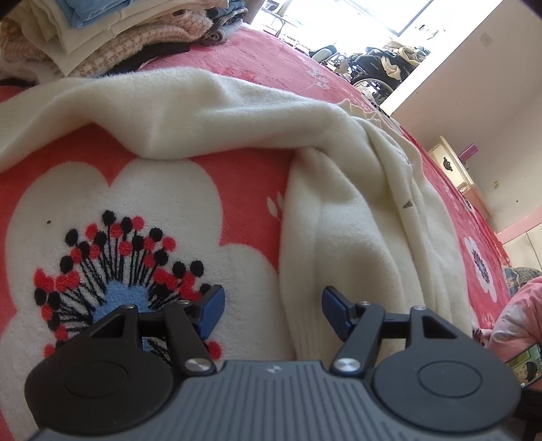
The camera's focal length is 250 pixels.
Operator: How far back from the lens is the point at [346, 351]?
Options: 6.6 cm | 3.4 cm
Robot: 6.6 cm
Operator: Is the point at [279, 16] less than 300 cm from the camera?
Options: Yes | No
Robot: Yes
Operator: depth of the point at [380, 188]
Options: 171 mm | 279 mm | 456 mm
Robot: 279 mm
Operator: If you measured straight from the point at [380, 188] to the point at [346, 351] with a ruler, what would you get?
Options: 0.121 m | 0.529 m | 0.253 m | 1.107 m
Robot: 0.253 m
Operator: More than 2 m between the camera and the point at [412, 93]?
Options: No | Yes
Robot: No
